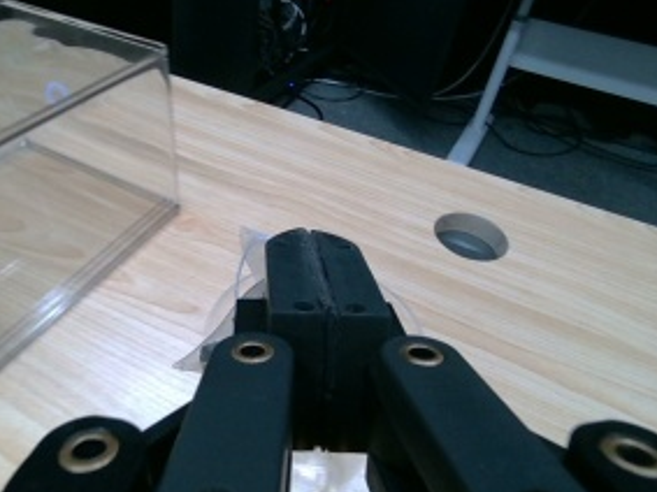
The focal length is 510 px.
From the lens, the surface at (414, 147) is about 1734mm away.
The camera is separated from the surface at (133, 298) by 276mm.
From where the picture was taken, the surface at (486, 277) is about 334mm away.
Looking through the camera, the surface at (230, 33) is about 1446mm away.
